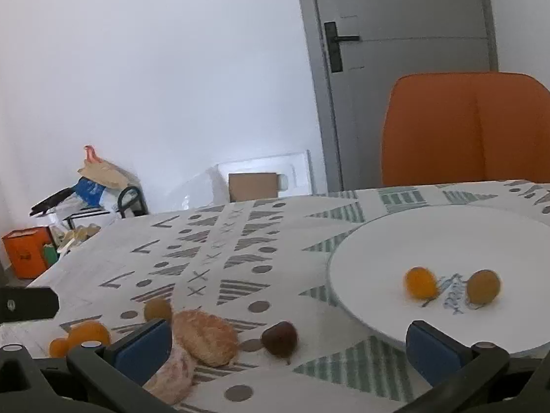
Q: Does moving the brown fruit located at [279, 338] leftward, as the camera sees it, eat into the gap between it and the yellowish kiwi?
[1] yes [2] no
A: 2
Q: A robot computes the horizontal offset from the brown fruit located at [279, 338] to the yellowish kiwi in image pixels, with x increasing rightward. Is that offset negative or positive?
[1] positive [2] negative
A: 1
